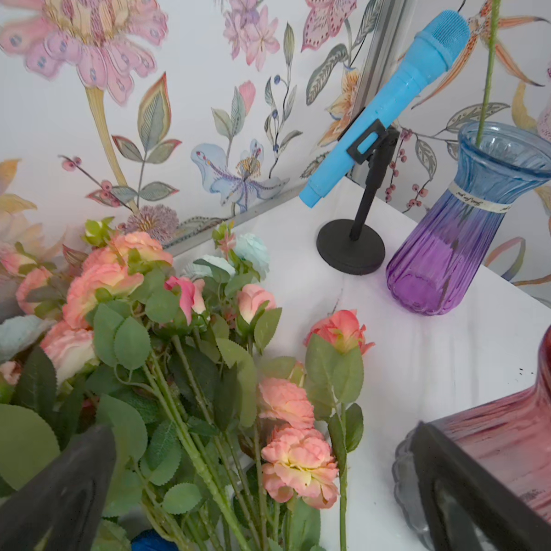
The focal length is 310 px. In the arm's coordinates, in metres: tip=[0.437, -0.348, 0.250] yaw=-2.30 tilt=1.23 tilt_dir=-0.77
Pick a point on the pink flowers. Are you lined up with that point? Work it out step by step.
Pink flowers: at (104, 285)
Going straight down, the gripper lands at: (237, 524)
Gap right in the image ≈ -0.131 m
Gap up in the image ≈ 0.153 m
Image right, in the arm's axes = (cos(yaw), sin(yaw)) = (cos(-2.30), sin(-2.30)) = (-0.666, -0.746)
Image up, in the arm's axes = (-sin(yaw), cos(yaw)) = (0.746, -0.666)
Move = gap right × image right + gap up × image up = -0.131 × (-0.666, -0.746) + 0.153 × (0.746, -0.666) = (0.201, -0.004) m
Target = tip + move = (0.437, -0.348) + (0.201, -0.004) = (0.638, -0.352) m
Length of the move = √(0.201² + (-0.004)²) = 0.201 m
Lined up (within 0.02 m)? 0.201 ≥ 0.02, so no
